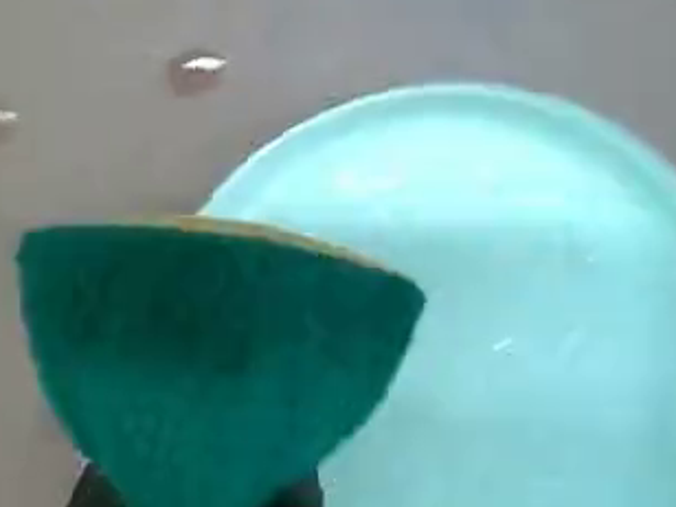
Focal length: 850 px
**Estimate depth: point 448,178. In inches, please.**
Around 10.7 inches.

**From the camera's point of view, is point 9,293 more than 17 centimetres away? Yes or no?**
Yes.

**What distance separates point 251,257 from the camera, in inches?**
Looks like 4.7 inches.

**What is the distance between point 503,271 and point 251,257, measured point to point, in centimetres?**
It's about 16.7 centimetres.

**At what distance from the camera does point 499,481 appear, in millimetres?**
I'd say 284 millimetres.

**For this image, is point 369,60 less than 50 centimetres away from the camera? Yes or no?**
Yes.

